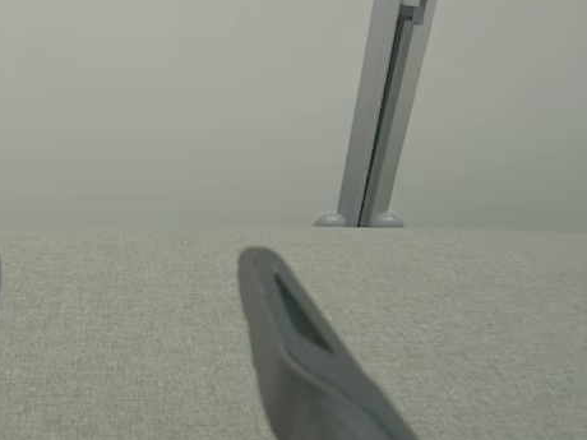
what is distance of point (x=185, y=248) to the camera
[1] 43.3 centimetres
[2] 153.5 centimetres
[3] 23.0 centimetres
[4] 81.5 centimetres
1
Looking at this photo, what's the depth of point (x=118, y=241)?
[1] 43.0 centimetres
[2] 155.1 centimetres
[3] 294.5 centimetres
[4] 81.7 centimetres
1
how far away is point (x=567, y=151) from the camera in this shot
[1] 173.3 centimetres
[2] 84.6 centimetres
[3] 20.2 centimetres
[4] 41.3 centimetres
2
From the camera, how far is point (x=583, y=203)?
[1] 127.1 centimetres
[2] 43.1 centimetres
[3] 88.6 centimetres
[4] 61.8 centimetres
3
